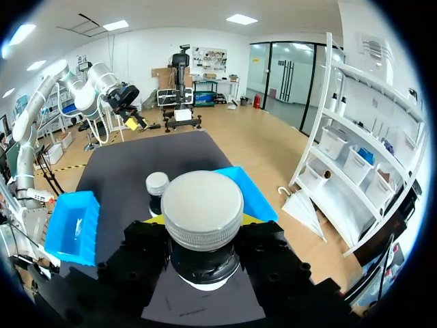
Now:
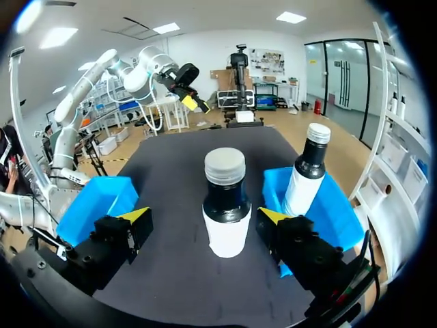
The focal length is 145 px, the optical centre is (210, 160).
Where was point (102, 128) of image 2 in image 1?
[46, 134]
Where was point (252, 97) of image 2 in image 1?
[191, 94]
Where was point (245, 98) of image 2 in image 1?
[184, 97]
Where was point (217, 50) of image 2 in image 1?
[160, 48]
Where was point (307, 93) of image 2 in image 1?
[247, 88]
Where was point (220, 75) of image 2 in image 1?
[160, 73]
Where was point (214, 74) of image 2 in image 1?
[155, 73]
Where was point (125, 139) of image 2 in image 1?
[70, 144]
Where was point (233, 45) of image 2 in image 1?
[176, 44]
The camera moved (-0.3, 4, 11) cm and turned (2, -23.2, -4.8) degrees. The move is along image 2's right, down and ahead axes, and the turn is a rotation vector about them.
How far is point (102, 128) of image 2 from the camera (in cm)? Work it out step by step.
In image 1: (46, 134)
Lens distortion: too large to triangulate
Depth ≈ 418.0 cm
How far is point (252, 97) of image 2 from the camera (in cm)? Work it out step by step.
In image 1: (191, 94)
Lens distortion: too large to triangulate
Depth ≈ 338.6 cm
